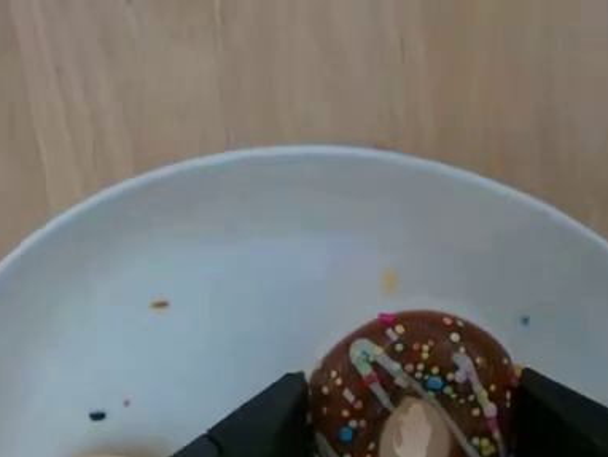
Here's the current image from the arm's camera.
Q: How far is it from the fingertips to the brown mini donut at (411,438) (cm)? Leave out the unit.
A: 2.2
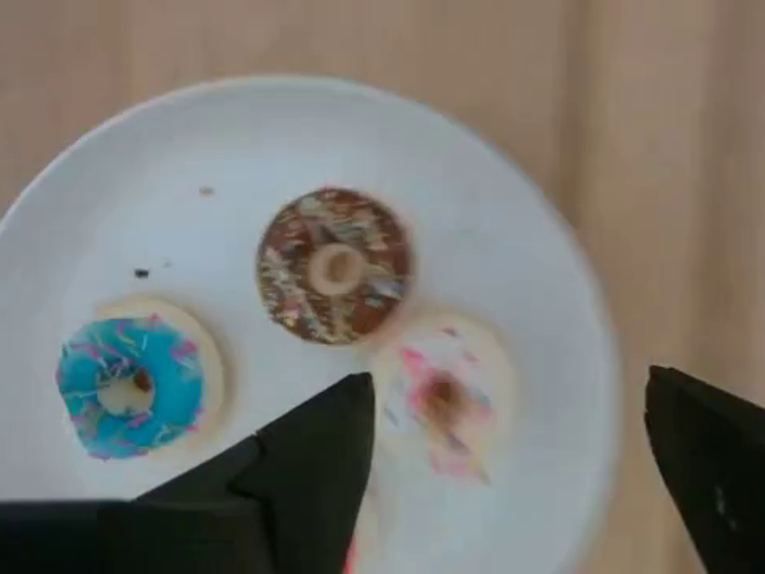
Q: How far is it from the fingertips to the white plate at (40,257) (cm)? Leave out the unit.
A: 15.2
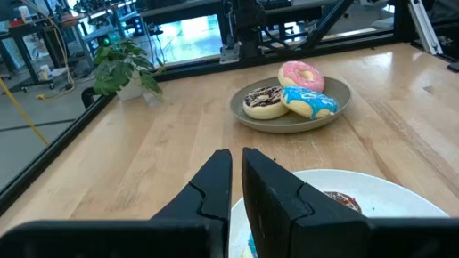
Q: How far is it from the fingertips to the white plate at (382,191) (cm)? Leave out the unit.
A: 24.5
